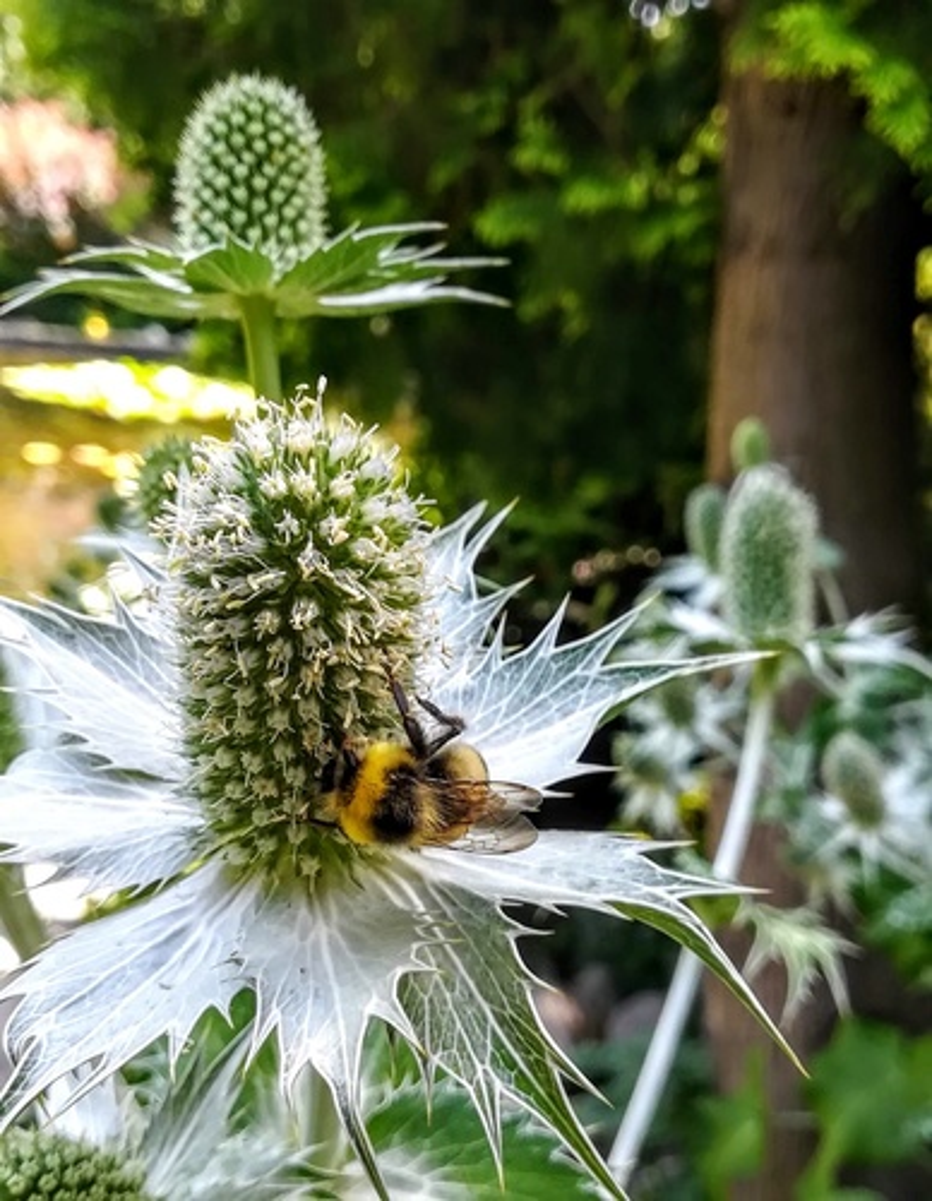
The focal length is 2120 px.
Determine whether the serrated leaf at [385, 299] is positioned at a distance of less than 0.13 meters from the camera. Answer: Nope.
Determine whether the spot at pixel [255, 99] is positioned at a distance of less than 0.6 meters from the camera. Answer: Yep.
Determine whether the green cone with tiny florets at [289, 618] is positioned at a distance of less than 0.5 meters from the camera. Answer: Yep.
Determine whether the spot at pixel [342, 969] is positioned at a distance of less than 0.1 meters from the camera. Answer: Nope.
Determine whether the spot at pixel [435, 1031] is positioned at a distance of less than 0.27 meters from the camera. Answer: Yep.
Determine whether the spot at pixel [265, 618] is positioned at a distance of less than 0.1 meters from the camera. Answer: Nope.
